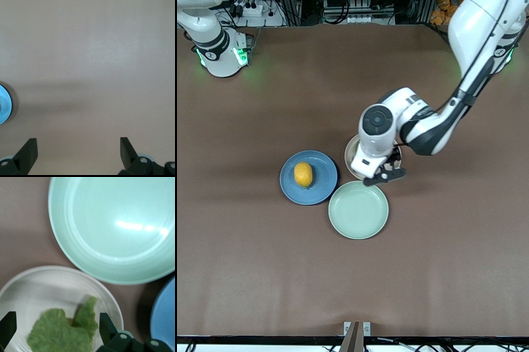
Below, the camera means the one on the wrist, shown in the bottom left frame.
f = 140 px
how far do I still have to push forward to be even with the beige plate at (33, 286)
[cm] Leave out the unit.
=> 5.1
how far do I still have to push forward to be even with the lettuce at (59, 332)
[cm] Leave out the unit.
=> 5.6
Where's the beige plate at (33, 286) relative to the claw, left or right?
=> left
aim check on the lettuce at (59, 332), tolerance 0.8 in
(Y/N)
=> N
